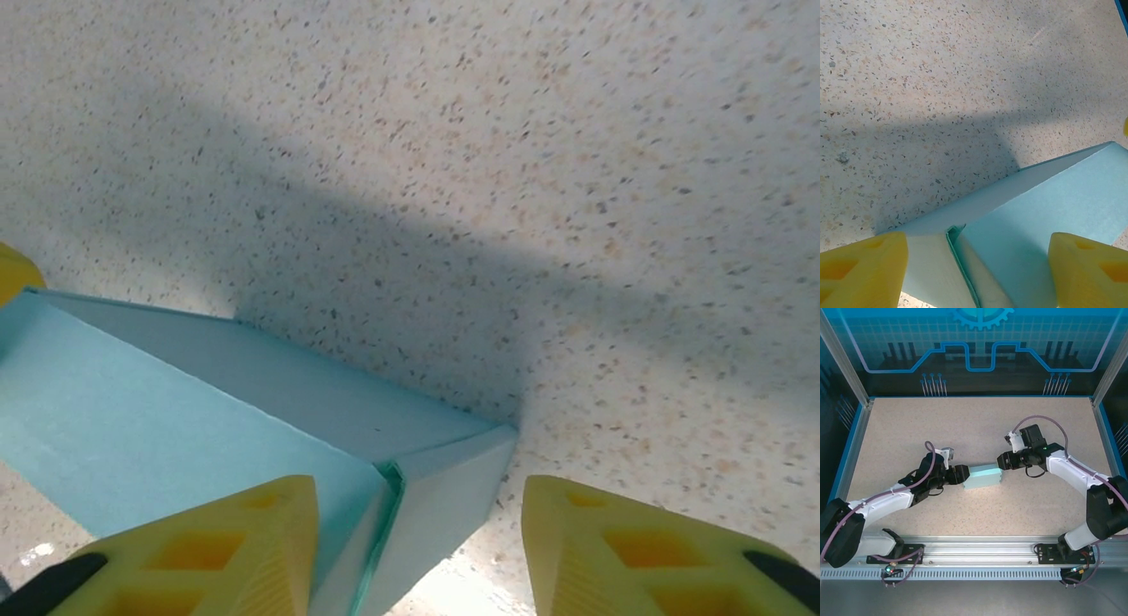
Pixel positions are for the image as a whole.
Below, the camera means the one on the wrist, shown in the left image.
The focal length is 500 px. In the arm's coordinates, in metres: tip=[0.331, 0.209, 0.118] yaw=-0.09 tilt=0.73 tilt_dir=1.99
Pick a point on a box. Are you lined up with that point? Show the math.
Box: at (154, 411)
Where the gripper would land if lowered vertically: (533, 446)
Gap right in the picture ~ -0.073 m
Gap up in the picture ~ 0.016 m
Picture right, in the arm's axes = (cos(yaw), sin(yaw)) = (cos(-0.09), sin(-0.09)) = (0.996, -0.090)
Picture up, in the arm's axes = (-sin(yaw), cos(yaw)) = (0.090, 0.996)
Move = gap right * picture right + gap up * picture up = -0.073 * (0.996, -0.090) + 0.016 * (0.090, 0.996) = (-0.071, 0.023) m
New position = tip + move = (0.331, 0.209) + (-0.071, 0.023) = (0.260, 0.232) m
Length of the move = sqrt((-0.071)**2 + 0.023**2) = 0.075 m
Lined up (within 0.02 m)? 0.075 >= 0.02, so no
